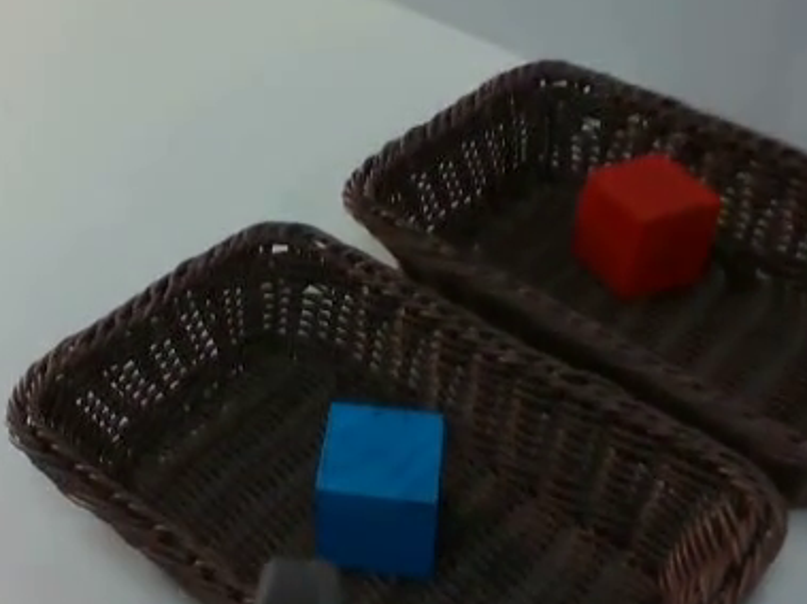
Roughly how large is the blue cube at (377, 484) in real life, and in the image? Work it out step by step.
Actual size ≈ 6.8 cm
Opposite edges: (371, 571), (384, 408)
Size in the image = √((384 - 371)² + (571 - 408)²) = 164 px
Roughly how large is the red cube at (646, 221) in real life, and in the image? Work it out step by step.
Actual size ≈ 7.5 cm
Opposite edges: (634, 296), (657, 154)
Size in the image = √((657 - 634)² + (296 - 154)²) = 144 px
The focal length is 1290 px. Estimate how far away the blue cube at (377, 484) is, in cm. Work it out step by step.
Depth = focal length × actual size / size in the image = 1290 × 6.8 / 164 = 53.5 cm
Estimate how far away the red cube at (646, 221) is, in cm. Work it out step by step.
Depth = focal length × actual size / size in the image = 1290 × 7.5 / 144 = 67.2 cm
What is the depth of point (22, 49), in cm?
92.1
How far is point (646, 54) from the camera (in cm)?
81.1
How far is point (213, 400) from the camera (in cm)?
62.9
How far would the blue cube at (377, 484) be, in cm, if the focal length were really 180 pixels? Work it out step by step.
Depth = focal length × actual size / size in the image = 180 × 6.8 / 164 = 7.5 cm
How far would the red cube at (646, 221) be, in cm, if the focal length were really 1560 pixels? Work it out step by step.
Depth = focal length × actual size / size in the image = 1560 × 7.5 / 144 = 81.2 cm
